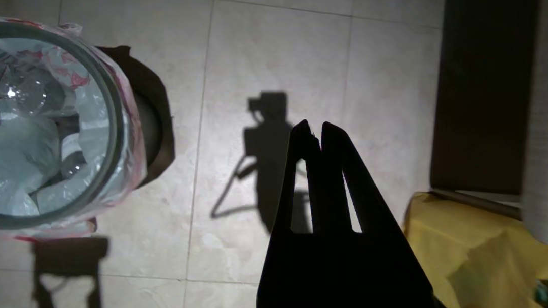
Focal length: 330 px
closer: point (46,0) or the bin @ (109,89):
bin @ (109,89)
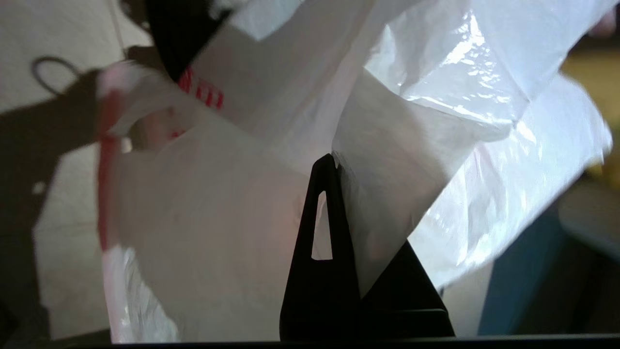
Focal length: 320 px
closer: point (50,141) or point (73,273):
point (50,141)
